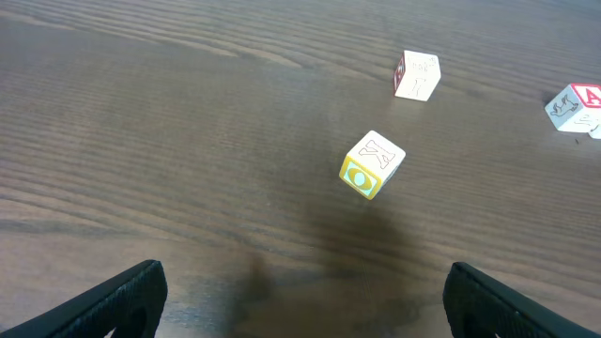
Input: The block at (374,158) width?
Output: The real width of the block at (374,158) is roughly 3.1 cm.
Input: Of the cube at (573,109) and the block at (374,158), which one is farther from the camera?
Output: Measured from the camera, the farther of the block at (374,158) and the cube at (573,109) is the cube.
